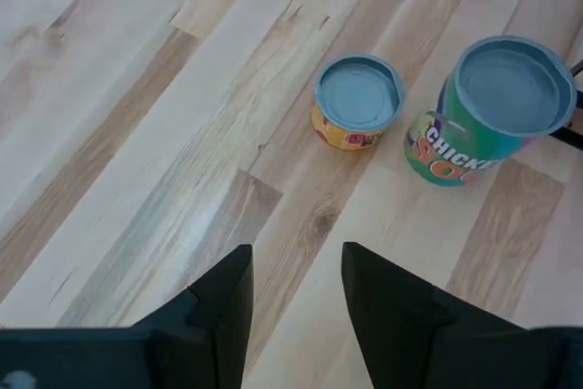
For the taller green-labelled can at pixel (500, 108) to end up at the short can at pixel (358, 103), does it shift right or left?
Left.
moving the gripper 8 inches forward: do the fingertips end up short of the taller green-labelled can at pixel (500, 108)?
No.
